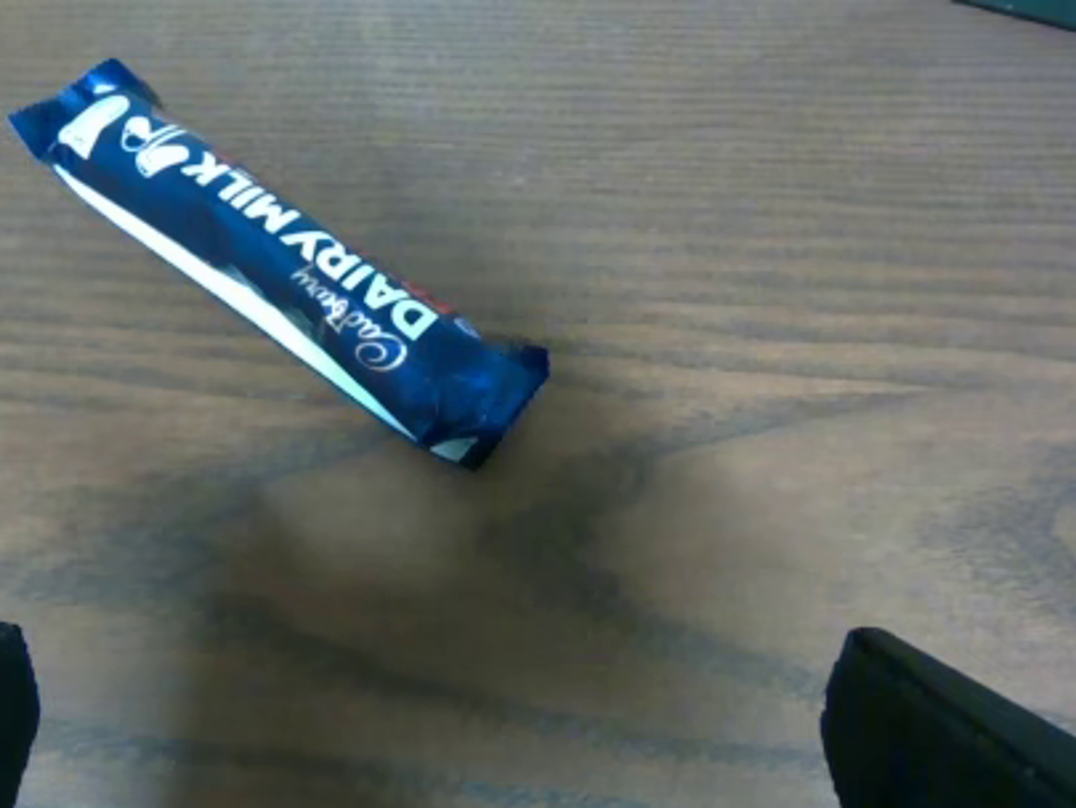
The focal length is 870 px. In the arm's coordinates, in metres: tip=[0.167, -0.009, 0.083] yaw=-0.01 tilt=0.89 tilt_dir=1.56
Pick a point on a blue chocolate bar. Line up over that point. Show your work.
Blue chocolate bar: pixel (450, 384)
Spot straight below the gripper: (416, 719)
Gap right in the image ≈ 0.006 m
Gap up in the image ≈ 0.068 m
Image right, in the arm's axes = (cos(yaw), sin(yaw)) = (cos(-0.01), sin(-0.01)) = (1.000, -0.010)
Image up, in the arm's axes = (-sin(yaw), cos(yaw)) = (0.010, 1.000)
Move = gap right × image right + gap up × image up = 0.006 × (1.000, -0.010) + 0.068 × (0.010, 1.000) = (0.007, 0.068) m
New position = tip + move = (0.167, -0.009) + (0.007, 0.068) = (0.174, 0.059) m
Distance to move = √(0.007² + 0.068²) = 0.068 m
Lined up already (within 0.02 m)? 0.068 ≥ 0.02, so no
